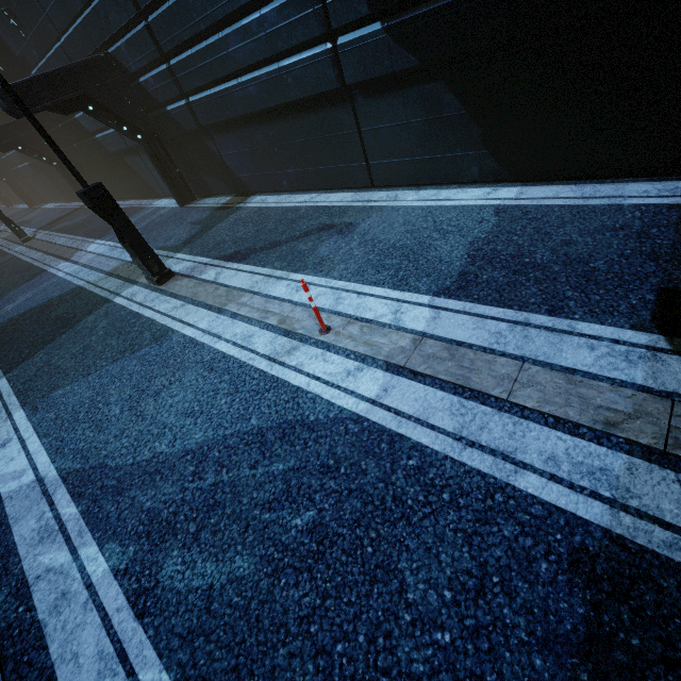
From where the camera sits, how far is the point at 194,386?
5.42 m

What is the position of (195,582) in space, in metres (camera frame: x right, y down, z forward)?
(-1.40, 2.33, 3.28)

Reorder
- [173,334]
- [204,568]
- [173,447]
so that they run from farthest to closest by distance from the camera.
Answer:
[173,334], [173,447], [204,568]

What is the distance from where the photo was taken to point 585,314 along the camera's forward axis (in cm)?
408

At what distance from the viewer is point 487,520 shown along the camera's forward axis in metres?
2.90

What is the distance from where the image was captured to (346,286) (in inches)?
240

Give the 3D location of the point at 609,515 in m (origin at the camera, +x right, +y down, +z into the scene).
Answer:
(2.11, 1.37, 2.67)

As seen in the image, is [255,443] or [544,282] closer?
[255,443]

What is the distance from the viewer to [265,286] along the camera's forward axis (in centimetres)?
704

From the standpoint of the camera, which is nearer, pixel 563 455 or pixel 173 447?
pixel 563 455

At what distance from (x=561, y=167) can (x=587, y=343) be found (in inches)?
165

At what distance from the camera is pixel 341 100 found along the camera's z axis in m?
7.79

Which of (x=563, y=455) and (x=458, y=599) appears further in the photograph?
(x=563, y=455)

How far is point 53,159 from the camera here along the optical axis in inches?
768

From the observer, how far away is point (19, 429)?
6.11 meters

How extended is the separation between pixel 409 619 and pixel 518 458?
5.39 ft

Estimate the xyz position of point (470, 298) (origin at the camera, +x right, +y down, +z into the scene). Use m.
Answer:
(1.87, -0.60, 4.89)

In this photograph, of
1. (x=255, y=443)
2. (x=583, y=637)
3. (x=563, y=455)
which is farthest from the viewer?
(x=255, y=443)

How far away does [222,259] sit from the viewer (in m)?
8.76

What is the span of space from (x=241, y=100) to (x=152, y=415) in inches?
340

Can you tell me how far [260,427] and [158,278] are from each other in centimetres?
607

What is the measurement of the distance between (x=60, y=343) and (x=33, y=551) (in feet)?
18.6

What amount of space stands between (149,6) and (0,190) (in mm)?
45482
